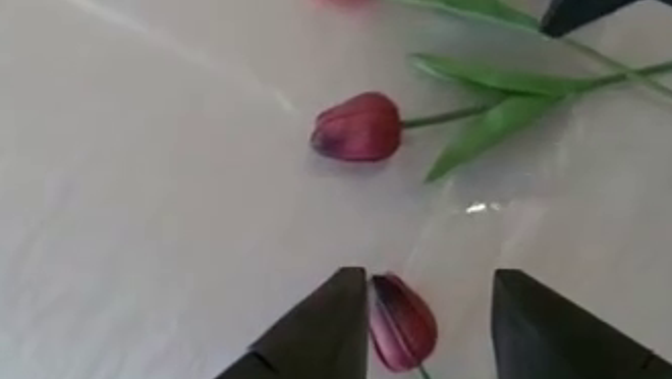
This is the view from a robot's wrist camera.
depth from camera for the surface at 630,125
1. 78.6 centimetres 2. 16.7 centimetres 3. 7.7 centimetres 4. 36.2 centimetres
4
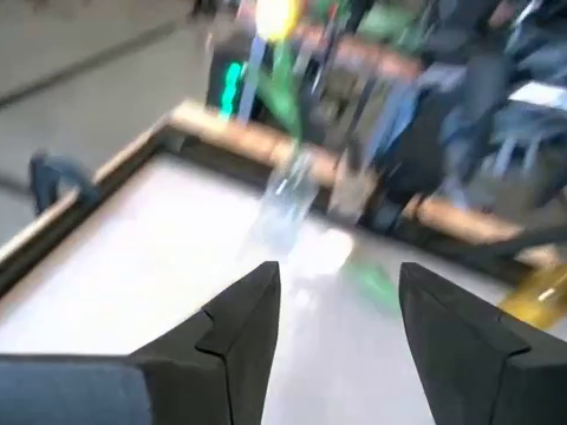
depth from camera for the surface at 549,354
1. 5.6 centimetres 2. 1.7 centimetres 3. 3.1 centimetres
1
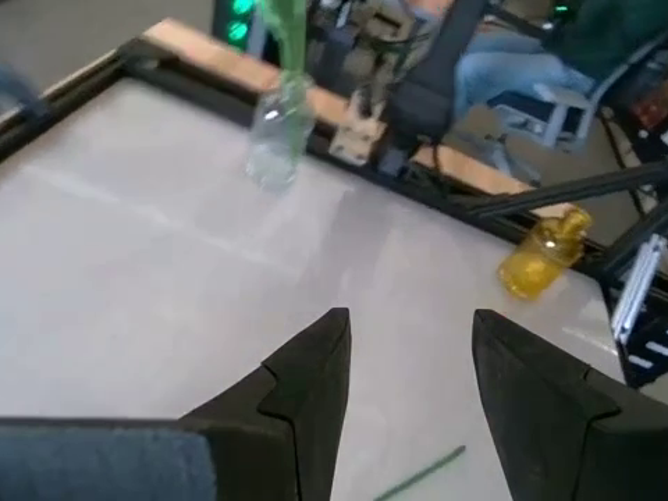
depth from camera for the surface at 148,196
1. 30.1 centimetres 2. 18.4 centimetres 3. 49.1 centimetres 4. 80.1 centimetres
3
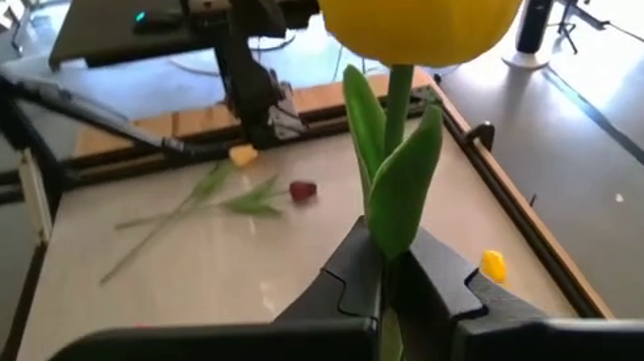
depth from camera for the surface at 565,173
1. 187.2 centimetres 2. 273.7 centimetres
1
